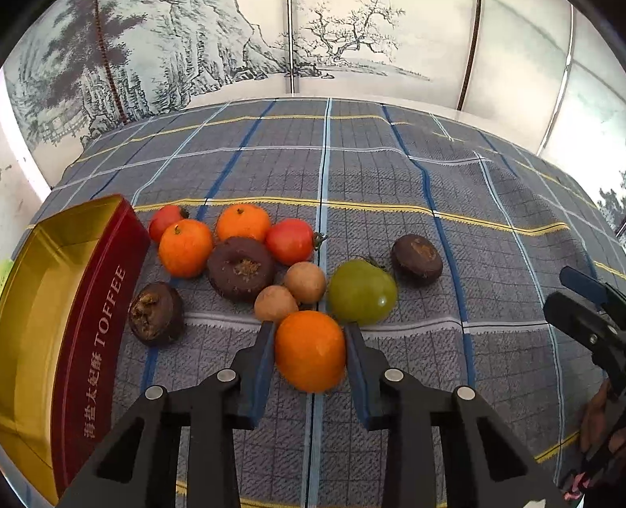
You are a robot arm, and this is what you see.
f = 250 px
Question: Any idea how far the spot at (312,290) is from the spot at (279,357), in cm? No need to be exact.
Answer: Roughly 5 cm.

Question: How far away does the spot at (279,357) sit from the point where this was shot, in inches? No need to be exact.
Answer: Looks like 4 in.

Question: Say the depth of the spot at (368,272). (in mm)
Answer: It's about 131 mm away.

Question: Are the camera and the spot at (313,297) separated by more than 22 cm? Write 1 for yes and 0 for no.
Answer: 0

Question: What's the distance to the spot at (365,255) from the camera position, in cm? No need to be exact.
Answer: It's roughly 18 cm from the lens.

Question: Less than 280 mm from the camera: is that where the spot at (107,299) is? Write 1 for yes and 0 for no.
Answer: 1

